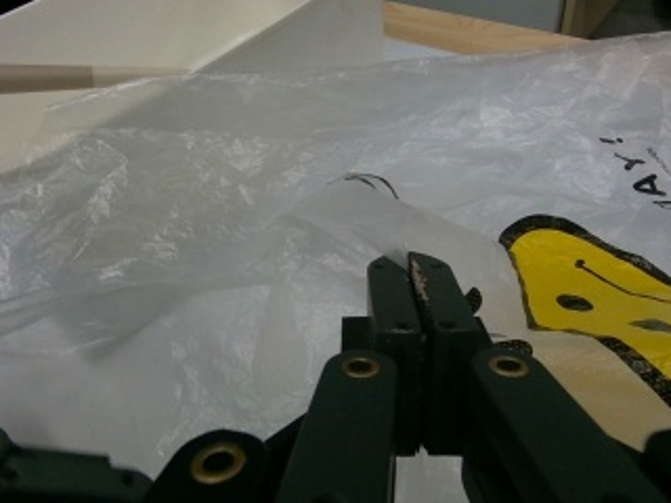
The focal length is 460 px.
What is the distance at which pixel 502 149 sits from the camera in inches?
8.59

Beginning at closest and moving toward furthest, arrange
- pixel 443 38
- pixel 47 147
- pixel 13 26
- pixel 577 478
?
pixel 577 478 → pixel 47 147 → pixel 13 26 → pixel 443 38

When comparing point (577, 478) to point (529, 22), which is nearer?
point (577, 478)

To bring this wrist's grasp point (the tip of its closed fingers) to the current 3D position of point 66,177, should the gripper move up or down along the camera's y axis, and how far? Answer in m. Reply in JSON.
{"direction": "up", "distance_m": 0.038}

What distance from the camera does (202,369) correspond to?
198 millimetres

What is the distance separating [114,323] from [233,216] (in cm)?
7.4

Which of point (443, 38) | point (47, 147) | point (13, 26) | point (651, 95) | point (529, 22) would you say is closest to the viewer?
point (47, 147)

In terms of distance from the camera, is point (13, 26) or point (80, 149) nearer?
point (80, 149)

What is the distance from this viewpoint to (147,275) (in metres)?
0.211

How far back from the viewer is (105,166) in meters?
0.203

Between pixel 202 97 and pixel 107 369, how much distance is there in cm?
13.1

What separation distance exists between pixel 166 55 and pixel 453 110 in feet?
0.955

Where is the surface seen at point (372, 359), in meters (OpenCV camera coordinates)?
(0.006, 0.016, 0.069)

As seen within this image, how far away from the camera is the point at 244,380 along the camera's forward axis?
0.629ft

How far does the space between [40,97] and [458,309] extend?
38.8cm

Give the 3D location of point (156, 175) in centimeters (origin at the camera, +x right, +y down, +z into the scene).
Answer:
(-8.1, -3.5, 21.1)

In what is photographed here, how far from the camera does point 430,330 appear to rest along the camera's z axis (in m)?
0.076

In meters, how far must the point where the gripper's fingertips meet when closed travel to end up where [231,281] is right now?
0.112

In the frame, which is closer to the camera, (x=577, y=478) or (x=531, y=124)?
(x=577, y=478)

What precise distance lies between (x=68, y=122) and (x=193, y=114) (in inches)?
2.00

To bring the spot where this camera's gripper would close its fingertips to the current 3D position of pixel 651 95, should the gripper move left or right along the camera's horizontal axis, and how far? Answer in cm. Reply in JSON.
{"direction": "right", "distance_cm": 14.8}

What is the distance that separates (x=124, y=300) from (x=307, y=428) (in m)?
0.182

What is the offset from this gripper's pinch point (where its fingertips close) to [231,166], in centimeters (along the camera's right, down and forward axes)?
(-6.3, -4.6, 10.5)

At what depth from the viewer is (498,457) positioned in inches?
2.33

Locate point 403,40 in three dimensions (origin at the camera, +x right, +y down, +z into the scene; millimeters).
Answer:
(65, -199, 426)

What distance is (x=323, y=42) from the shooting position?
10.66 inches

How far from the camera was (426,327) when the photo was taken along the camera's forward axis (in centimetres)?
7.9
